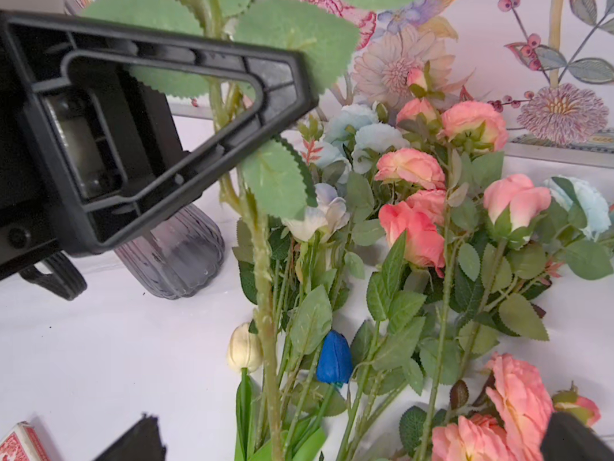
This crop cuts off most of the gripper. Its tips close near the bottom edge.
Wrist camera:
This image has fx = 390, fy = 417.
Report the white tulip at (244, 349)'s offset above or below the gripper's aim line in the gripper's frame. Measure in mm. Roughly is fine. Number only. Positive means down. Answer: 176
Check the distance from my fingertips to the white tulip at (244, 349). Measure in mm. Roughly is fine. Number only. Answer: 300
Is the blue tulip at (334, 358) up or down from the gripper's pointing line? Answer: down
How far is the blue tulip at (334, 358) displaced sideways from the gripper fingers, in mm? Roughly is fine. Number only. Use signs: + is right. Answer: -16
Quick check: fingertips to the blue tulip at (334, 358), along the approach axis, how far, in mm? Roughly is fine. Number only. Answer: 196
